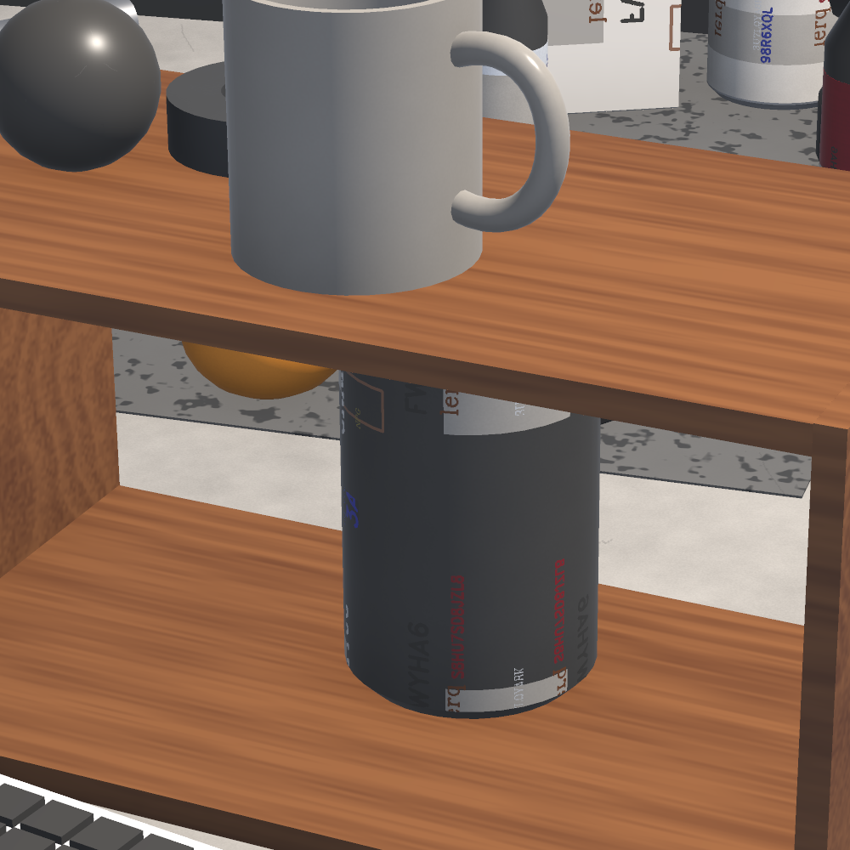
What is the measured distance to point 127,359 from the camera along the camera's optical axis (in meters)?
1.379

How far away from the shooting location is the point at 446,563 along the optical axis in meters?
1.055

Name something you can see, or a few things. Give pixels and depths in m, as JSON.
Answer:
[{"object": "ball", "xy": [76, 83], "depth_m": 1.039}]

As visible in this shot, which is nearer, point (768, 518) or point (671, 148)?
point (671, 148)

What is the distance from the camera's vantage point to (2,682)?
1.109m

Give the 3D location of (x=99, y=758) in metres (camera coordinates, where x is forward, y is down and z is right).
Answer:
(1.063, 0.107, -0.104)

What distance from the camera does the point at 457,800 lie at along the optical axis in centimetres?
103.8

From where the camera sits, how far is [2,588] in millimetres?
1172

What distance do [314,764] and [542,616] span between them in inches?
3.44

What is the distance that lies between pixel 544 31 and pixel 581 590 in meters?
0.508

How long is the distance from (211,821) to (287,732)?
5.2 cm

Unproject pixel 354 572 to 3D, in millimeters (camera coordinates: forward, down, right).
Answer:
(1082, 48, -23)

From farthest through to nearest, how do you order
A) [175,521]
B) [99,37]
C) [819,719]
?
[175,521] → [99,37] → [819,719]

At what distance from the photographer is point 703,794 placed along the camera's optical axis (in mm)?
1040

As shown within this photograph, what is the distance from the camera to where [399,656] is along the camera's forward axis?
107.6 centimetres

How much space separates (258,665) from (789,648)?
18.0 centimetres

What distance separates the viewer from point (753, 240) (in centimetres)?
101.4

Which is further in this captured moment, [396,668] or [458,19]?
[396,668]
